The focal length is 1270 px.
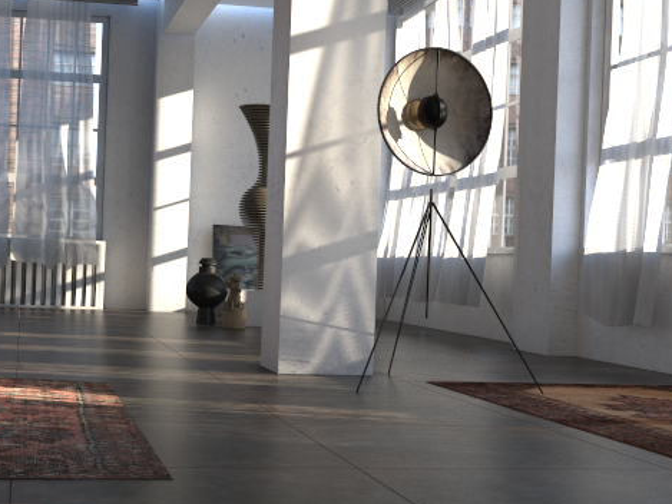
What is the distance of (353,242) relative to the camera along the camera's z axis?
302 inches

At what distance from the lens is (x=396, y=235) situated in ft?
48.3

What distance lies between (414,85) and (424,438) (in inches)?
117

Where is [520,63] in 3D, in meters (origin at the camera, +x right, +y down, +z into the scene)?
(1.75, -1.80, 12.24)

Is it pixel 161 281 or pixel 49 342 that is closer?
pixel 49 342

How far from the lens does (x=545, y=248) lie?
33.9ft

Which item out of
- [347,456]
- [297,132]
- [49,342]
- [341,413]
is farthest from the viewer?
[49,342]

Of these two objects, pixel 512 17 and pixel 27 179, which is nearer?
pixel 512 17

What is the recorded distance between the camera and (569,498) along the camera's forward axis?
3.73m

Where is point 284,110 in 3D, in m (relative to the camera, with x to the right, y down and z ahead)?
(-0.31, -0.85, 7.67)

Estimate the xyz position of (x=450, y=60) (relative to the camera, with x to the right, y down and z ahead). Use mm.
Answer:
(649, -1091, 7300)

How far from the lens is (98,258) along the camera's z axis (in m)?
15.1

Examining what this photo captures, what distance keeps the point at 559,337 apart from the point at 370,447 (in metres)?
5.85

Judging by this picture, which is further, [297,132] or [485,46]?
[485,46]

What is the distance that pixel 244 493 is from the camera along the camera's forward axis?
3584 millimetres

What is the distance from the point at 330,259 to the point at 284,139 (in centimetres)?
77

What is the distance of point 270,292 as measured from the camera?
7883 millimetres

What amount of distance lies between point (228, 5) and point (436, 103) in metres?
9.65

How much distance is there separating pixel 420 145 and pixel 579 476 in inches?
137

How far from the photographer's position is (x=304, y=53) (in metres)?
7.59

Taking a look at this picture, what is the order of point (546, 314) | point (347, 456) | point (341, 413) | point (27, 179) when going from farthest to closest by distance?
1. point (27, 179)
2. point (546, 314)
3. point (341, 413)
4. point (347, 456)

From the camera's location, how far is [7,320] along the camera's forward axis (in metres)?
12.4

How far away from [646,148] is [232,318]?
4796mm
